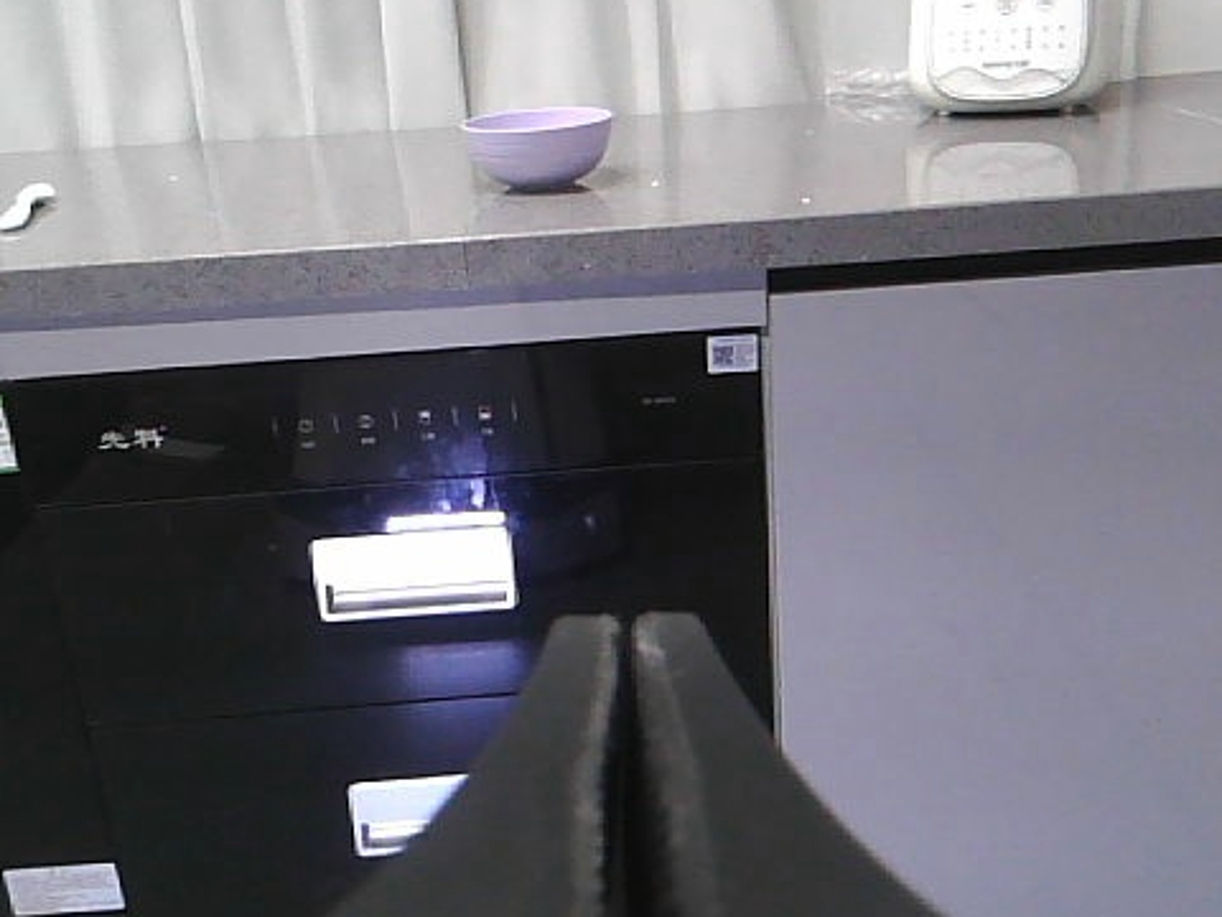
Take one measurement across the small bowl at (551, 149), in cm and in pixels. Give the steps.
True size ≈ 11.4 cm
Opposite edges: (469, 149), (604, 149)
Size in pixels = 604 - 469 = 135 px
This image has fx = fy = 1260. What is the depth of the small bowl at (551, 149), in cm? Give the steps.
Distance from the camera = focal length · true size / size in pixels = 1260 · 11.4 / 135 = 106.4 cm
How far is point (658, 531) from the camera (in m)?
1.04
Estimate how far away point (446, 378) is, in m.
0.99
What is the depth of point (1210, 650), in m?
1.08
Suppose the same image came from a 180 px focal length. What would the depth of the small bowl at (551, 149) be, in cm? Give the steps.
Distance from the camera = focal length · true size / size in pixels = 180 · 11.4 / 135 = 15.2 cm
